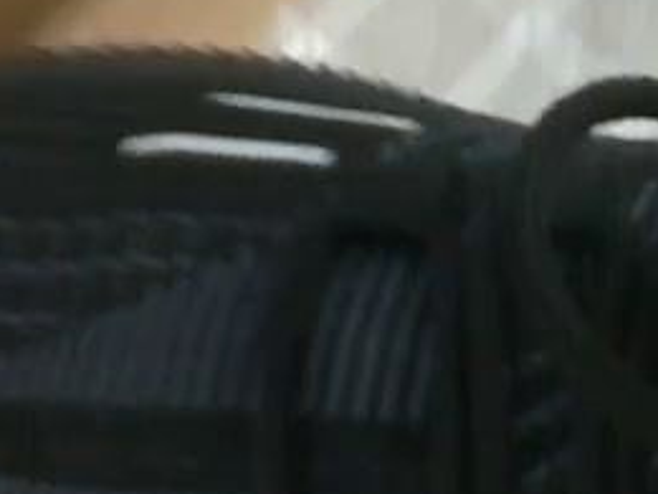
When you look at this photo, can you tell me which of the two, the surface at 507,44 or the surface at 117,8, is positioned farther away from the camera that took it?
A: the surface at 507,44 B: the surface at 117,8
A

In this picture, how far from the camera is the surface at 646,6?
A: 413 millimetres B: 758 millimetres
A

What depth would a depth sensor at the camera report for the surface at 621,29?
A: 95 millimetres B: 197 millimetres C: 855 millimetres D: 411 millimetres
D

How far would I have to move to get from the surface at 646,6 to the surface at 507,44 in a straight line?
A: 41 millimetres B: 21 millimetres
A

Estimate the distance that separates the surface at 117,8 and the surface at 621,29.
A: 115 millimetres B: 176 millimetres C: 75 millimetres D: 268 millimetres
B

